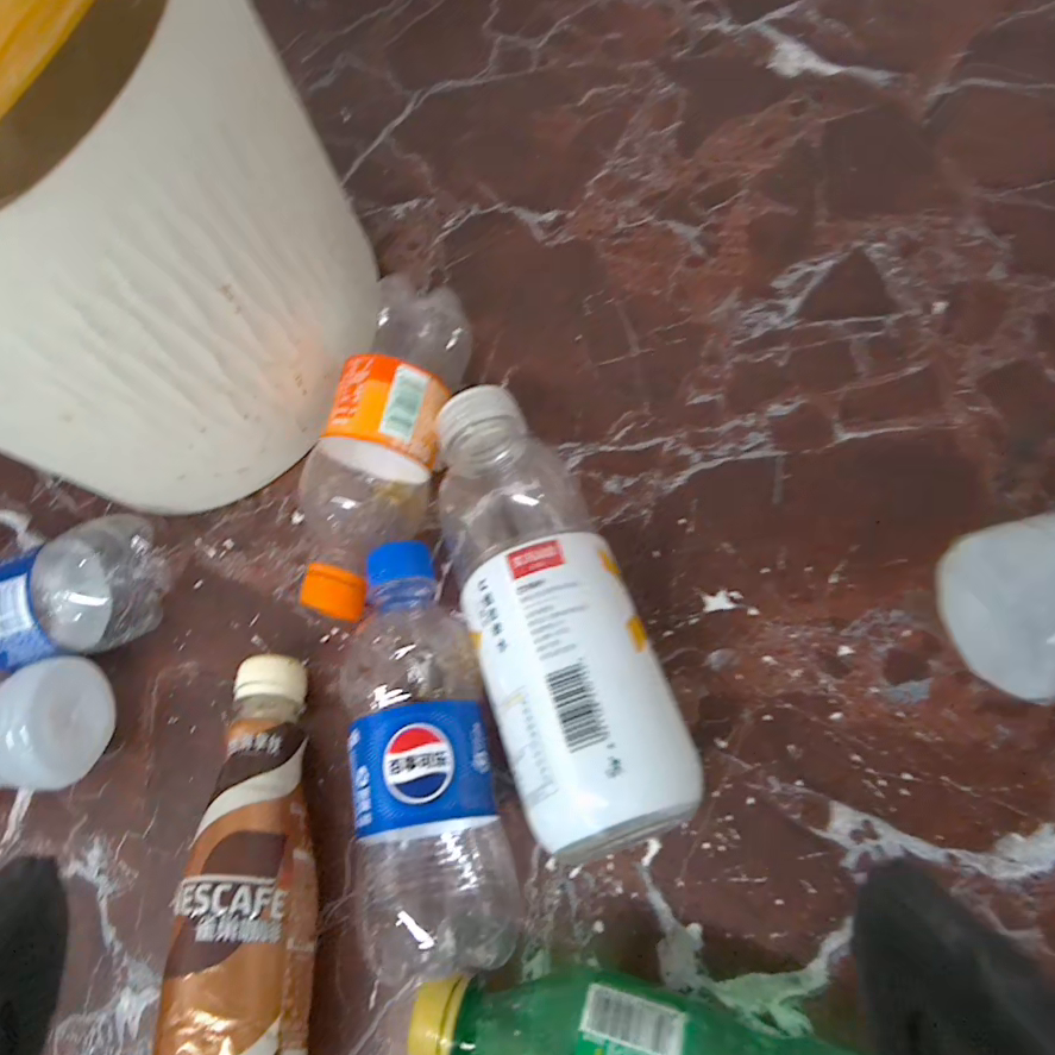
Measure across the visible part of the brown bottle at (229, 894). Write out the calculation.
Physical size ≈ 5.6 cm
Opposite edges: (177, 890), (318, 903)
Size in the image = √((318 - 177)² + (903 - 890)²) = 142 px
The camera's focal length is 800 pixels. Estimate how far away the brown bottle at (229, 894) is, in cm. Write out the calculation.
Distance from the camera = focal length × physical size / size in the image = 800 × 5.6 / 142 = 31.5 cm
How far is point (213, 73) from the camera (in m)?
0.299
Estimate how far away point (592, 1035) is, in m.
0.259
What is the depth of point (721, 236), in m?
0.422
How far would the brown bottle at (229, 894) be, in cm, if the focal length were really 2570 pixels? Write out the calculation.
Distance from the camera = focal length × physical size / size in the image = 2570 × 5.6 / 142 = 101.4 cm
